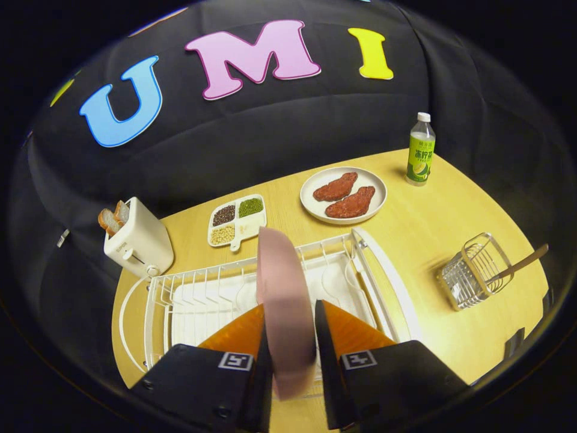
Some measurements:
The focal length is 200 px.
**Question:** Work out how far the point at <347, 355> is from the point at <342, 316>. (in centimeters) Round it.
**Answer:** The distance is about 5 cm.

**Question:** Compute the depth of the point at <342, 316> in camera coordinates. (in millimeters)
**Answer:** It's 111 mm away.

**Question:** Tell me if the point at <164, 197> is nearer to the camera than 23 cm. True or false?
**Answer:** false

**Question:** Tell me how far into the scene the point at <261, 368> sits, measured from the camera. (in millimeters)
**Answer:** 60 mm from the camera.

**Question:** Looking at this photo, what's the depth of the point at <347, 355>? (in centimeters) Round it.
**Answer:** Estimated at 6 cm.

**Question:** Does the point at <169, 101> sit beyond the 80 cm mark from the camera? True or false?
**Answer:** false

